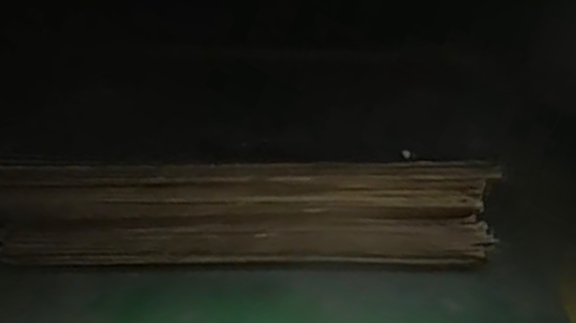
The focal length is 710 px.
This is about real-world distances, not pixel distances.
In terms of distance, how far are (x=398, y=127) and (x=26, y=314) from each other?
1.039m

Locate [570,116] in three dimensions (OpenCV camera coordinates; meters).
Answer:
(0.622, -0.097, 1.597)

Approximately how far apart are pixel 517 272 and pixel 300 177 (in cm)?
60.2

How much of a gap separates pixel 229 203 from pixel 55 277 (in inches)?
19.67

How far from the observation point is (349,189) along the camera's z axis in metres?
1.691

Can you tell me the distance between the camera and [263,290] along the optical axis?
1796 mm

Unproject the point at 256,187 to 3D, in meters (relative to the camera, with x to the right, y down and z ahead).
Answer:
(-0.075, 0.061, 1.680)

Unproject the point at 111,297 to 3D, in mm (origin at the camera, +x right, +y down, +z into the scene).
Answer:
(-453, 350, 1780)

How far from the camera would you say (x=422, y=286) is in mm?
1815

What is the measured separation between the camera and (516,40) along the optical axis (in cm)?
156.5

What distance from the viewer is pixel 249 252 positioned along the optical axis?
69.25 inches

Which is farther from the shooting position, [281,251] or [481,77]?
[281,251]

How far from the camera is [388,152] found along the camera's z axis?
164.9 centimetres

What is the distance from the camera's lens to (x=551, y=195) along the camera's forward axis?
1692mm

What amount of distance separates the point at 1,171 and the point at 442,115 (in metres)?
1.007

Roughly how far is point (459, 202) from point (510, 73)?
32.0cm

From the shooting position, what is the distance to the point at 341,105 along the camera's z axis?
1.670 m

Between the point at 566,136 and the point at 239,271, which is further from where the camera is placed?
the point at 239,271

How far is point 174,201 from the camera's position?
1.658m

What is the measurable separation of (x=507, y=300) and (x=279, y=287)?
568 mm
